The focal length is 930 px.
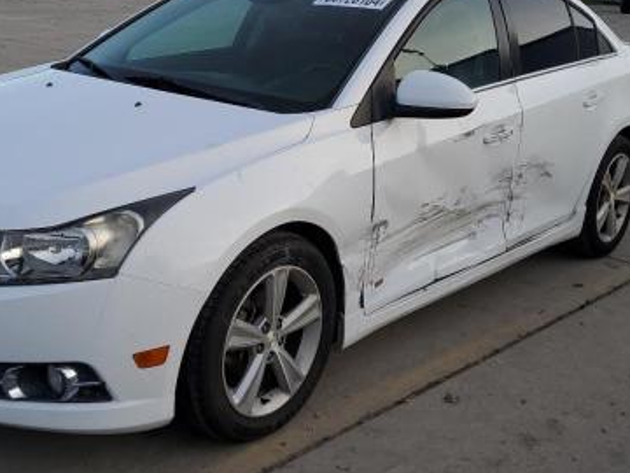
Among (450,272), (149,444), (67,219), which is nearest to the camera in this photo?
(67,219)

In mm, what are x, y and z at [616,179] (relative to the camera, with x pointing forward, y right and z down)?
(5324, 1685, -324)

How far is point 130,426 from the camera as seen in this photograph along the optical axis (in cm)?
279

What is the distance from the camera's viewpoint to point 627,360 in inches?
162

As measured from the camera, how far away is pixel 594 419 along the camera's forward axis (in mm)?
3583

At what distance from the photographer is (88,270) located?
2640 mm

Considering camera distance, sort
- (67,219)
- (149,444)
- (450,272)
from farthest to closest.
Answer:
1. (450,272)
2. (149,444)
3. (67,219)

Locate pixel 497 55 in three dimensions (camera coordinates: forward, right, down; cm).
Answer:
(426, 83, -83)

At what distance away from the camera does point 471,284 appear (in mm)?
4440

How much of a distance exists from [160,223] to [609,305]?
109 inches

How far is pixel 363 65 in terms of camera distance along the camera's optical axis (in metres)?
3.53

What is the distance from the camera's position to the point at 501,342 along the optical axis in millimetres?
4180

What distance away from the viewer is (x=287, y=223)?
3049 millimetres

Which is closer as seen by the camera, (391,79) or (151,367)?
(151,367)

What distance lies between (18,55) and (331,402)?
9.80 m

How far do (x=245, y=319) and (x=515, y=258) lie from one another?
5.89 ft

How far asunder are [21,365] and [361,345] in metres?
1.74

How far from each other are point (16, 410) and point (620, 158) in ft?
12.3

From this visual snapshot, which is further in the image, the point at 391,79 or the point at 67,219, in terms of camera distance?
the point at 391,79

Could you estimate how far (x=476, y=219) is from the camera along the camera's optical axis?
407 centimetres

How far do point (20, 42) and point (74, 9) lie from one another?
7.38 m

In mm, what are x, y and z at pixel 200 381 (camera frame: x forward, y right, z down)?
(2897, -357, 447)

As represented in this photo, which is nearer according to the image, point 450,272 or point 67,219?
point 67,219
